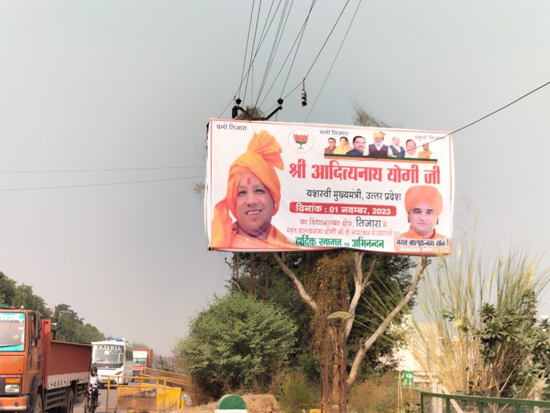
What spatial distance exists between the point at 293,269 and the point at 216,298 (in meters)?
8.20

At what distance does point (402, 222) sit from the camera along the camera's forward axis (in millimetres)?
25408

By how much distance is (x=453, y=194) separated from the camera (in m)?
26.2

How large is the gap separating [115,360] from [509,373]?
1299 inches

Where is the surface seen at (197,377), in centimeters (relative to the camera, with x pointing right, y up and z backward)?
(-294, -646, -2471)

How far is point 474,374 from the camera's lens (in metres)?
12.7

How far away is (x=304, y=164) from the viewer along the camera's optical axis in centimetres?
2524

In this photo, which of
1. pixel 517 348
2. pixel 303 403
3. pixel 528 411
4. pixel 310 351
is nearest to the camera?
pixel 528 411

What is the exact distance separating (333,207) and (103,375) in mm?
22924

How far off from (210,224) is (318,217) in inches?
161

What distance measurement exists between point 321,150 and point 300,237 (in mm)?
3572

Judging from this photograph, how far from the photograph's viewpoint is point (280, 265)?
1063 inches

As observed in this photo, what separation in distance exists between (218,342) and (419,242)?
28.0 feet

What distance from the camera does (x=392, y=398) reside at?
18.3 meters

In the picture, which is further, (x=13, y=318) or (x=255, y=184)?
(x=255, y=184)

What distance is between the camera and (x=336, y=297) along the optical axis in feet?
83.2

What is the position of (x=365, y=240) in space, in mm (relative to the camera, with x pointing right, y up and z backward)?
(3459, -1295, -25060)

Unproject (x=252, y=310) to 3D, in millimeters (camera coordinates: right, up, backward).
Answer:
(-847, -3996, -25110)

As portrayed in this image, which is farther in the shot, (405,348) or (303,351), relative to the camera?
(303,351)

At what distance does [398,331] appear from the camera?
13.9m

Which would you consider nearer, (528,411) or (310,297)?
(528,411)

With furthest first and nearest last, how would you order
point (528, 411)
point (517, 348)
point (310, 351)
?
1. point (310, 351)
2. point (517, 348)
3. point (528, 411)

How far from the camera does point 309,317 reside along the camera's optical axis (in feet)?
104
